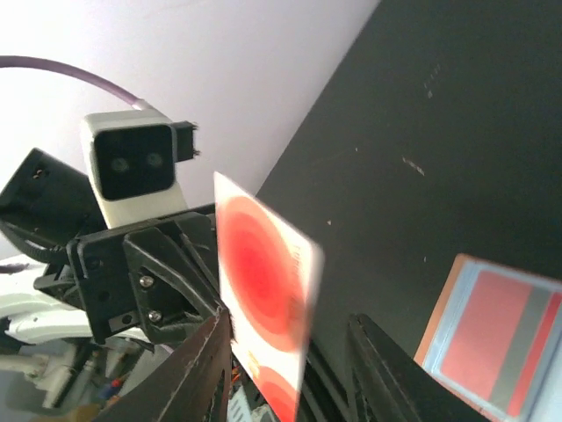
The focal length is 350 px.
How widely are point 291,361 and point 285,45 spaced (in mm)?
665

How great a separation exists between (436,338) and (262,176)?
52.6 cm

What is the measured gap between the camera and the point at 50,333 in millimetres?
408

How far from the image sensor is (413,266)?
12.91 inches

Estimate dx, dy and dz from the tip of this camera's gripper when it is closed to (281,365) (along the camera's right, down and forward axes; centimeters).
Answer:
(-0.1, 1.7, 1.7)

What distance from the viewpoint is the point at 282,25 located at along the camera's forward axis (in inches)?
25.40

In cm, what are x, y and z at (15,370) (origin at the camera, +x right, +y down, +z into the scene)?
(-88.2, 53.3, 114.5)

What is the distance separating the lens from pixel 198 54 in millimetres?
615

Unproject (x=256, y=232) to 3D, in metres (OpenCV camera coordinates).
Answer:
(-0.006, 0.006, 0.104)

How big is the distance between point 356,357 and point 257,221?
4.6 centimetres

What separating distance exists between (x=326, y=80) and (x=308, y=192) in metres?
0.306

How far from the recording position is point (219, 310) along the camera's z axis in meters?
0.143

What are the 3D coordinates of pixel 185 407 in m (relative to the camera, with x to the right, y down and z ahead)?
(-0.017, 0.035, 0.062)

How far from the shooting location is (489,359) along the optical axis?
23.5cm

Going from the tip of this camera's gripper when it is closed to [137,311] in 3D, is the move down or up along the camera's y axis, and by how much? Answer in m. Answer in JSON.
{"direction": "down", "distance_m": 0.026}

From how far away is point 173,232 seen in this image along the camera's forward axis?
19.6 centimetres

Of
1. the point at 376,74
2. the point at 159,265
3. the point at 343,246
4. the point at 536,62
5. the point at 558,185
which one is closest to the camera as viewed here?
the point at 159,265

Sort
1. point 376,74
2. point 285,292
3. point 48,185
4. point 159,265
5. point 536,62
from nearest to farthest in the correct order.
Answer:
point 285,292 < point 159,265 < point 48,185 < point 536,62 < point 376,74

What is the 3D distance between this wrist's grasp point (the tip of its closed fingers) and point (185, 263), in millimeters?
87

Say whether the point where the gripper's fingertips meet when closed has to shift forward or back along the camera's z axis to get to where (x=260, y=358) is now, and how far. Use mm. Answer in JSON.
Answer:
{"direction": "forward", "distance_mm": 29}

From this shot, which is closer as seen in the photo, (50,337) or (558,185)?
(558,185)

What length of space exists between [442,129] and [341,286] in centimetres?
20.6

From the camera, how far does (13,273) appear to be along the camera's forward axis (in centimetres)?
35.1

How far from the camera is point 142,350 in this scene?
780 mm

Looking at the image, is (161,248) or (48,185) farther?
(48,185)

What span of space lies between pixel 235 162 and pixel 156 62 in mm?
231
